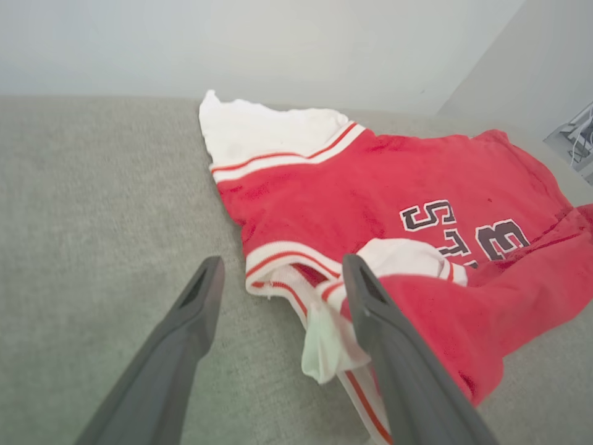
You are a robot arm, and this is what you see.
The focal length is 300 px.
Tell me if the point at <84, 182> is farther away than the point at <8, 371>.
yes

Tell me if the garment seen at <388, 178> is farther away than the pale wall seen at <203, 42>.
no

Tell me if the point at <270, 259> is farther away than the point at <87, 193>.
no

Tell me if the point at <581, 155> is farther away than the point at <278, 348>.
yes

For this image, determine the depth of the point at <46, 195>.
around 0.19 meters

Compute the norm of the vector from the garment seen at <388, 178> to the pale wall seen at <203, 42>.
around 0.27 meters

